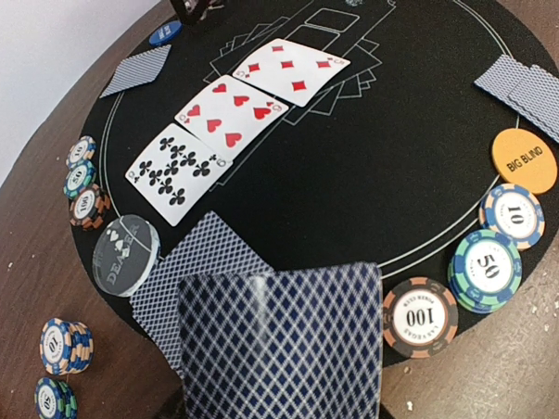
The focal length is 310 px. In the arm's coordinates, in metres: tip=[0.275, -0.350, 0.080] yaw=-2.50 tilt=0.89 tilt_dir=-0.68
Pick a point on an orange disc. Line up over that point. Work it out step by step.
Orange disc: pixel (525, 161)
Going straight down, the gripper lands at: (273, 393)
Error right in the picture ~ 0.148 m
Error up in the picture ~ 0.111 m
Picture right, in the arm's axes = (cos(yaw), sin(yaw)) = (cos(-2.50), sin(-2.50)) = (-0.801, -0.598)
Picture up, in the arm's axes = (-sin(yaw), cos(yaw)) = (0.598, -0.801)
Move = error right * picture right + error up * picture up = 0.148 * (-0.801, -0.598) + 0.111 * (0.598, -0.801) = (-0.052, -0.177) m
Target = tip + move = (0.275, -0.350) + (-0.052, -0.177) = (0.223, -0.527) m
Distance to move = sqrt((-0.052)**2 + (-0.177)**2) = 0.184 m
Lined up before the move (within 0.02 m)? 0.184 >= 0.02, so no
